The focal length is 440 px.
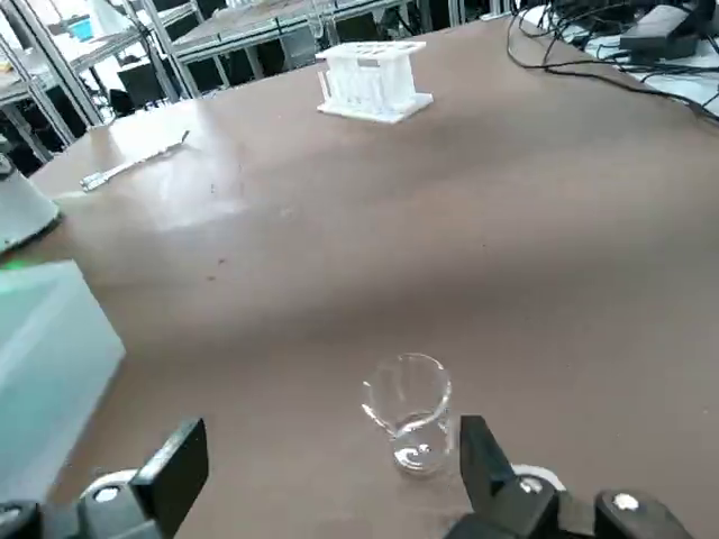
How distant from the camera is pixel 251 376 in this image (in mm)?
355

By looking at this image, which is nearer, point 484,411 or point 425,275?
point 484,411

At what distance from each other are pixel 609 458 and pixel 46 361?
0.385m

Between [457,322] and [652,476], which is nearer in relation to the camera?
[652,476]

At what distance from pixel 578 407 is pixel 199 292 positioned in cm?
37.1

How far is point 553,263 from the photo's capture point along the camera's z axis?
37.6cm

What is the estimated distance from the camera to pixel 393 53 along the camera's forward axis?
69.1 cm

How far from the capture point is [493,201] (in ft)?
1.540

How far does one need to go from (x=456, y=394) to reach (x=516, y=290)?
11.3cm

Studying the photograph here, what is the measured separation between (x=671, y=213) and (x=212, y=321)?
0.437 m

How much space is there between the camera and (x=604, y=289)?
1.116 ft

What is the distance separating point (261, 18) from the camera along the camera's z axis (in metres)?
1.800

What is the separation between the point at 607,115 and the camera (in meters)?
0.564

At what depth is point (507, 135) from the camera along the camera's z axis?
0.585 meters

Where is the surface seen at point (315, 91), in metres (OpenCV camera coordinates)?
(-0.103, -0.403, 0.971)

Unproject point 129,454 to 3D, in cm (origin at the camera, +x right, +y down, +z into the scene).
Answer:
(-17.3, 13.7, 32.3)

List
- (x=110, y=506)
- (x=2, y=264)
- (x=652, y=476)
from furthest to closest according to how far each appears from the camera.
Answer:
(x=2, y=264)
(x=652, y=476)
(x=110, y=506)
